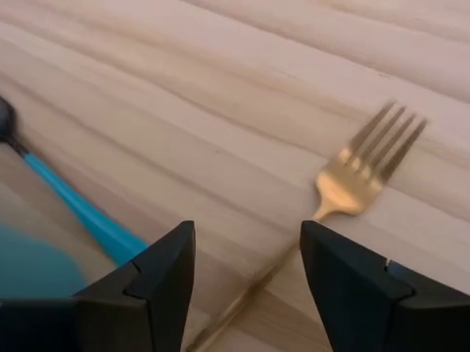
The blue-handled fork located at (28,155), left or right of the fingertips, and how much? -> The left/right displacement of the blue-handled fork located at (28,155) relative to the tool tip is 4.7 inches left.
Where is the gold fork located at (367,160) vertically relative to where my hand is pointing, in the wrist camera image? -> In the wrist camera image, the vertical offset of the gold fork located at (367,160) from the gripper's pointing line is 0.5 inches up.
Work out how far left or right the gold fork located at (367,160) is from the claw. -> The lateral move that lines the hand up with the gold fork located at (367,160) is 2.1 inches right.
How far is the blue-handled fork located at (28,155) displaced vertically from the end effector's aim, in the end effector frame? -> Viewed through the wrist-mounted camera, the blue-handled fork located at (28,155) is displaced vertically from the gripper's boresight by 0.2 inches up.
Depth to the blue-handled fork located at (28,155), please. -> From the lens, the blue-handled fork located at (28,155) is about 6.9 inches away.
